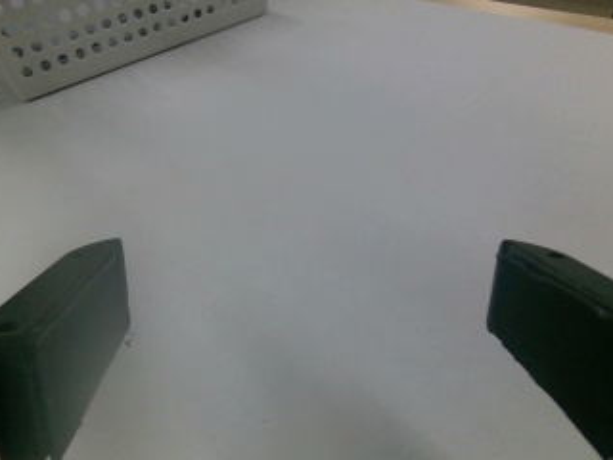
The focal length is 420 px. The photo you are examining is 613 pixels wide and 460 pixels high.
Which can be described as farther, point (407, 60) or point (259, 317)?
point (407, 60)

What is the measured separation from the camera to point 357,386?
0.15 m

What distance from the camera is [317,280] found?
0.18 meters

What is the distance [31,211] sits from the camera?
22.3 cm

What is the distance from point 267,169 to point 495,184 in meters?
0.12

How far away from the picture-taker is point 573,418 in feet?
0.25

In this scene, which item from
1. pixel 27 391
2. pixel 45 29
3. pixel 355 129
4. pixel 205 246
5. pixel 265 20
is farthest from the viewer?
pixel 265 20

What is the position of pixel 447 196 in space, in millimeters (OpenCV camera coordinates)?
(71, -17, 219)

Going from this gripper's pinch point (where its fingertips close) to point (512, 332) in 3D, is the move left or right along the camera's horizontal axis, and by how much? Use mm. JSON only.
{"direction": "right", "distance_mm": 44}

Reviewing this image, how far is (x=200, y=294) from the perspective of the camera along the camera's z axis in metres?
0.18

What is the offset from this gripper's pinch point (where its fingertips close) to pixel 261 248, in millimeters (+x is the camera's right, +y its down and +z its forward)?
(-20, 2, 85)

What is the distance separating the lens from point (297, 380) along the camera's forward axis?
15.0 cm

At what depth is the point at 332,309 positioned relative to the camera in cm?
17.2

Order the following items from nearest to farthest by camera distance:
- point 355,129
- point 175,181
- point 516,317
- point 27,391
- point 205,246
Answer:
point 27,391, point 516,317, point 205,246, point 175,181, point 355,129

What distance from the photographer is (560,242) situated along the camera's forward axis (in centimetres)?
19.3

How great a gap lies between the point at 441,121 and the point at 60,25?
11.64 inches

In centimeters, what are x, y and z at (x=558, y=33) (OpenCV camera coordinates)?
(20.5, -16.1, 35.7)

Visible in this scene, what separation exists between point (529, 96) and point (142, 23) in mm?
313

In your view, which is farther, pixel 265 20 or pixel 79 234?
pixel 265 20

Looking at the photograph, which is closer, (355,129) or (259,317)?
(259,317)

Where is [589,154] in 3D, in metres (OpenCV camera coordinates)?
(0.153, -0.041, 0.239)

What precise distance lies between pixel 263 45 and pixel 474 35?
0.599ft

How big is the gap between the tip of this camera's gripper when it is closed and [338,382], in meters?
0.06

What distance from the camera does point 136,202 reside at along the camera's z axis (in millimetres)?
225

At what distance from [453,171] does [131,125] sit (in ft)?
0.70

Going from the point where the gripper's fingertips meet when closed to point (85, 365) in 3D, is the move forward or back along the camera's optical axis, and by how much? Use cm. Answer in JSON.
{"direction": "back", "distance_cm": 4.2}

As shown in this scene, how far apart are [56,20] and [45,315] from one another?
33.9 centimetres
